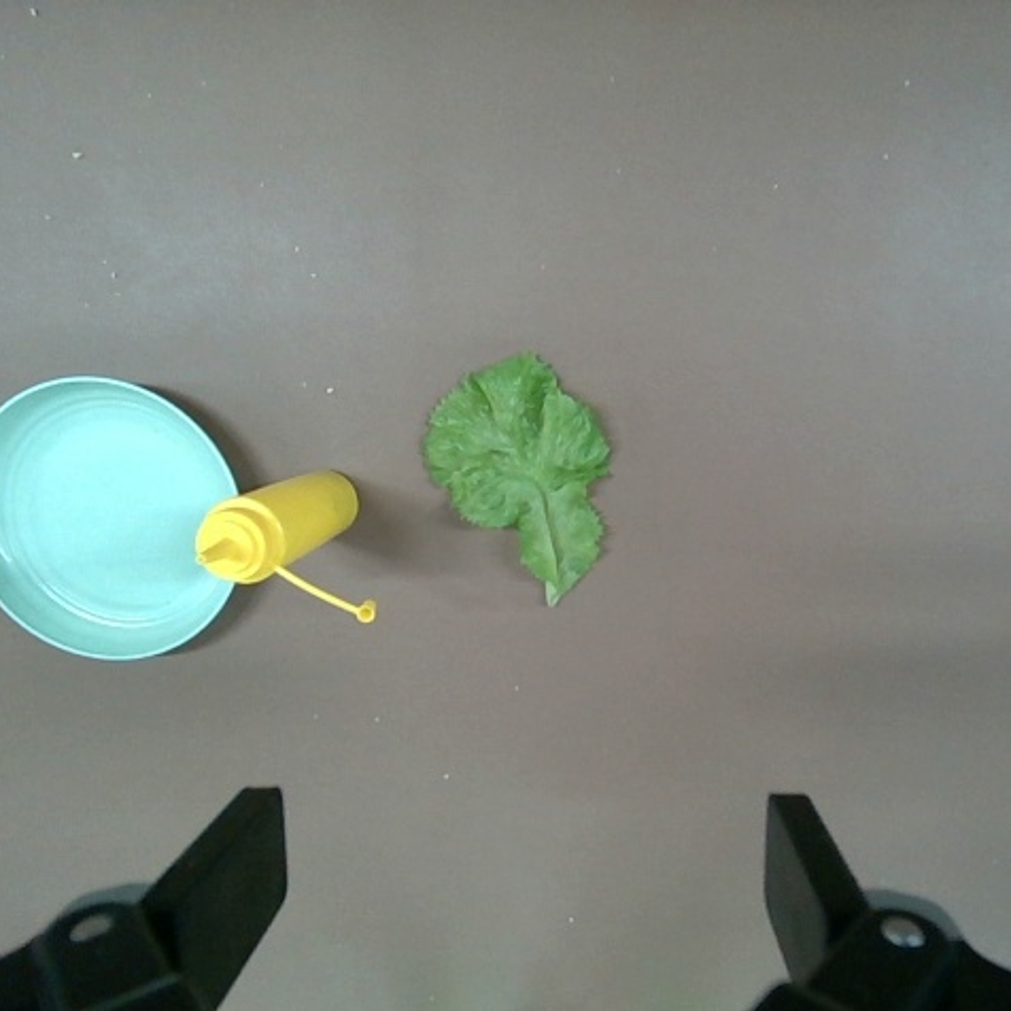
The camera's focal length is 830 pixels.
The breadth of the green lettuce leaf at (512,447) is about 141 millimeters.
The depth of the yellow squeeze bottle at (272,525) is 439 millimeters.
